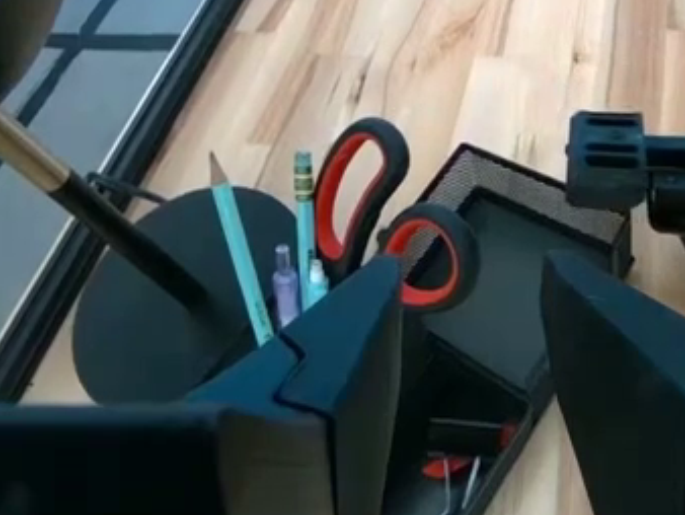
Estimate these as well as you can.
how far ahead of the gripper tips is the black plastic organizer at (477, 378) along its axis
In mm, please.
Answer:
182 millimeters
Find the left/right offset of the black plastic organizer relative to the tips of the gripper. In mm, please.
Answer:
right 21 millimeters
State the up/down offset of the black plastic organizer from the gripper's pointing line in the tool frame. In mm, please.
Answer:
down 158 millimeters
